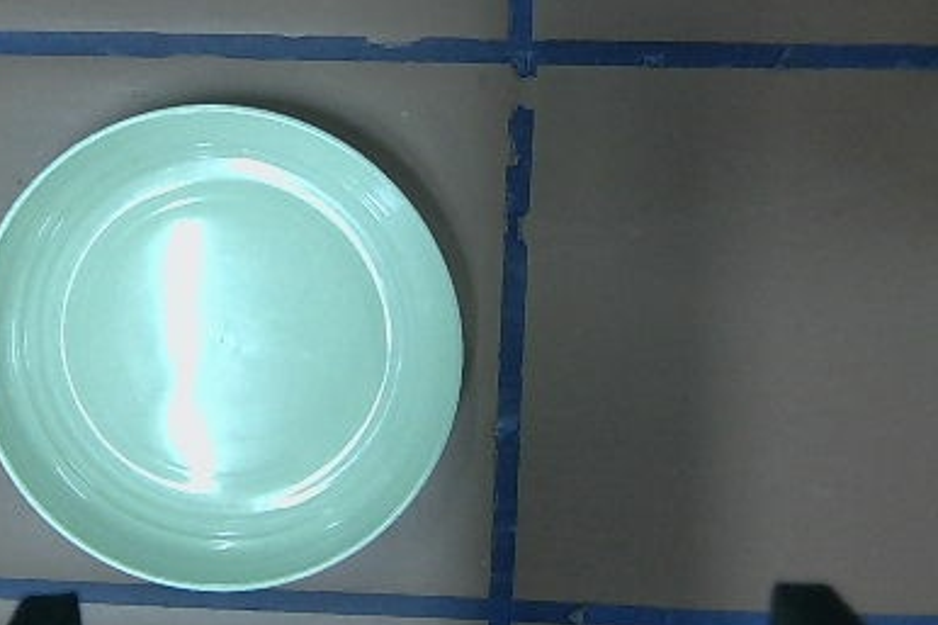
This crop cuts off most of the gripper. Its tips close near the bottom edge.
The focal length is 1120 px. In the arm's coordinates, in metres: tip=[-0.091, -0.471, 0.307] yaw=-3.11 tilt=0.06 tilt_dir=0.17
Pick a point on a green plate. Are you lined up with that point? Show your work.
Green plate: at (217, 344)
Spot straight below the gripper: (403, 263)
Gap right in the picture ≈ -0.080 m
Gap up in the picture ≈ -0.036 m
Picture right, in the arm's axes = (cos(yaw), sin(yaw)) = (cos(-3.11), sin(-3.11)) = (-1.000, -0.032)
Picture up, in the arm's axes = (-sin(yaw), cos(yaw)) = (0.032, -1.000)
Move = gap right × picture right + gap up × picture up = -0.080 × (-1.000, -0.032) + (-0.036) × (0.032, -1.000) = (0.079, 0.039) m
New position = tip + move = (-0.091, -0.471) + (0.079, 0.039) = (-0.012, -0.432) m
Length of the move = √(0.079² + 0.039²) = 0.088 m
Lined up (within 0.02 m)? 0.088 ≥ 0.02, so no
